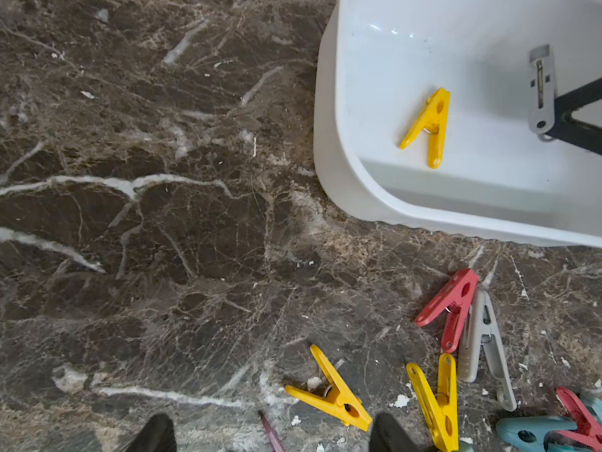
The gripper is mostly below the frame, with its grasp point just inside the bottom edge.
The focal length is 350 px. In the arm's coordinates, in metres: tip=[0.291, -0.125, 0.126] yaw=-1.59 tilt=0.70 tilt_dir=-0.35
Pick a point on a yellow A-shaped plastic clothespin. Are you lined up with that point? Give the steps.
Yellow A-shaped plastic clothespin: pixel (438, 405)
Where the gripper would land if lowered vertically: (216, 365)
Error right in the picture ≈ 0.141 m
Error up in the picture ≈ -0.027 m
Picture right, in the arm's axes = (cos(yaw), sin(yaw)) = (cos(-1.59), sin(-1.59)) = (-0.019, -1.000)
Picture up, in the arm's axes = (-sin(yaw), cos(yaw)) = (1.000, -0.019)
Move = error right × picture right + error up × picture up = 0.141 × (-0.019, -1.000) + (-0.027) × (1.000, -0.019) = (-0.030, -0.140) m
New position = tip + move = (0.291, -0.125) + (-0.030, -0.140) = (0.261, -0.265) m
Distance to move = √((-0.030)² + (-0.140)²) = 0.143 m
Lined up (within 0.02 m)? 0.143 ≥ 0.02, so no
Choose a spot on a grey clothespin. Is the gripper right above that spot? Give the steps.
Grey clothespin: pixel (483, 337)
Where the gripper would land if lowered vertically: (216, 365)
Error right in the picture ≈ 0.185 m
Error up in the picture ≈ 0.012 m
Picture right, in the arm's axes = (cos(yaw), sin(yaw)) = (cos(-1.59), sin(-1.59)) = (-0.019, -1.000)
Picture up, in the arm's axes = (-sin(yaw), cos(yaw)) = (1.000, -0.019)
Move = error right × picture right + error up × picture up = 0.185 × (-0.019, -1.000) + 0.012 × (1.000, -0.019) = (0.008, -0.185) m
New position = tip + move = (0.291, -0.125) + (0.008, -0.185) = (0.299, -0.310) m
Distance to move = √(0.008² + (-0.185)²) = 0.185 m
Lined up (within 0.02 m)? 0.185 ≥ 0.02, so no
